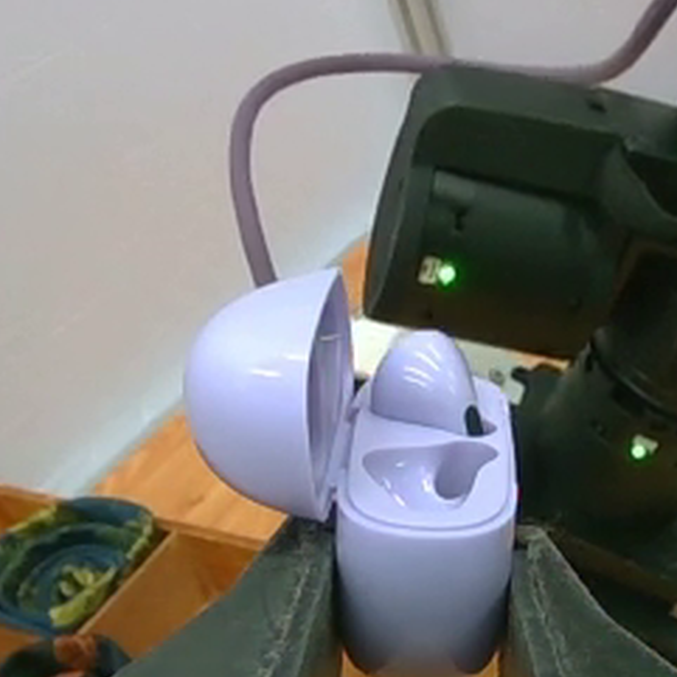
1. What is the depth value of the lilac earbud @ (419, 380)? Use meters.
~0.137 meters
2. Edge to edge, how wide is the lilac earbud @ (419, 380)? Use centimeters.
~1.3 centimeters
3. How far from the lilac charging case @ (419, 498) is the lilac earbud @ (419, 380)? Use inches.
~0.8 inches
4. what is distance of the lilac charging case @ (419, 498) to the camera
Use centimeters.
~12.2 centimeters
